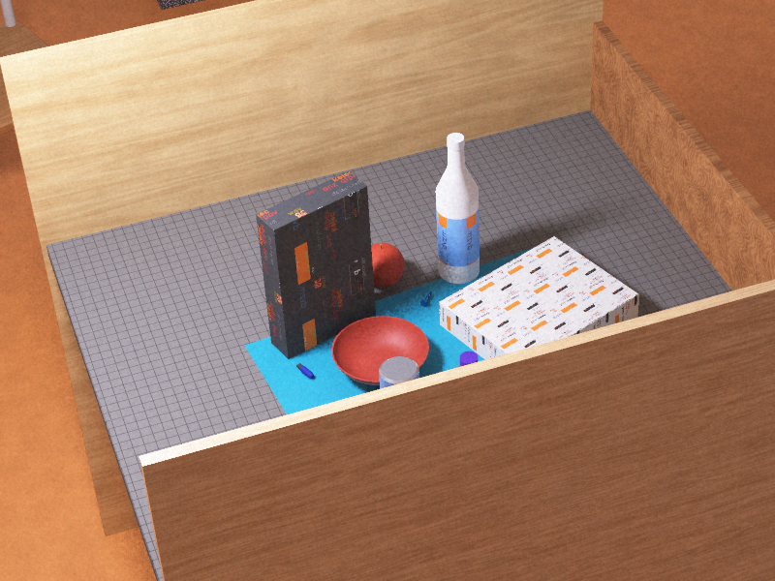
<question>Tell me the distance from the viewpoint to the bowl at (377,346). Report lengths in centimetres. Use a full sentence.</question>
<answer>Looking through the camera, the bowl at (377,346) is about 316 cm away.</answer>
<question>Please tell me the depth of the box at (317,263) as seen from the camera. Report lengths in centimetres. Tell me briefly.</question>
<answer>The camera depth at the box at (317,263) is 307 cm.</answer>
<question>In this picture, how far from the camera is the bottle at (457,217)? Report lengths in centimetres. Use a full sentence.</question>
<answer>The estimated depth of the bottle at (457,217) from the camera is 319 cm.</answer>
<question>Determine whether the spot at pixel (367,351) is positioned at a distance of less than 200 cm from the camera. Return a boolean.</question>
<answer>False</answer>
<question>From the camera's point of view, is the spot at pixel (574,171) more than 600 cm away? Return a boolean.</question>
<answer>False</answer>
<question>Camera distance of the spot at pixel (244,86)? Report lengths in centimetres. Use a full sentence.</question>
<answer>From the viewpoint of this photo, the spot at pixel (244,86) is 337 cm away.</answer>
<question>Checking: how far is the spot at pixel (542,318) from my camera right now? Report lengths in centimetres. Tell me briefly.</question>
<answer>The depth of the spot at pixel (542,318) is 312 cm.</answer>
